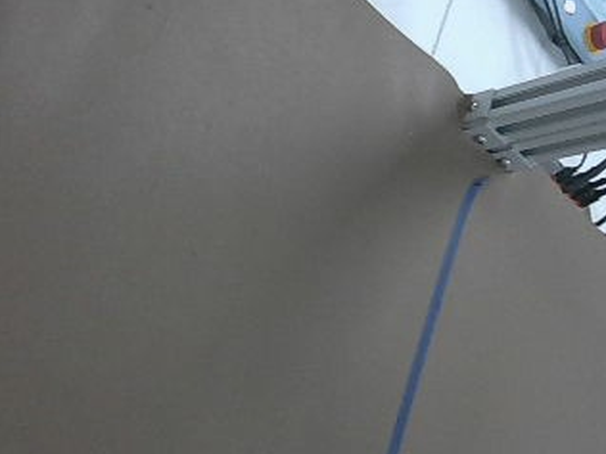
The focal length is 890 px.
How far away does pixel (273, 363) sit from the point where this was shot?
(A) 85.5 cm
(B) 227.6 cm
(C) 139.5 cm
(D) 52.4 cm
(D)
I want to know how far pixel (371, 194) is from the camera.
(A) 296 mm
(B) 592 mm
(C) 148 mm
(B)
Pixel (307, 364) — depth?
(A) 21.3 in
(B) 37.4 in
(A)
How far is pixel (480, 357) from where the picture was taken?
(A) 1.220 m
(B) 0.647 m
(B)
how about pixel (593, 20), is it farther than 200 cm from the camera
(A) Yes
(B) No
(B)
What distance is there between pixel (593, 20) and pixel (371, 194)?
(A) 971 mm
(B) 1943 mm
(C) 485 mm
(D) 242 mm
(C)
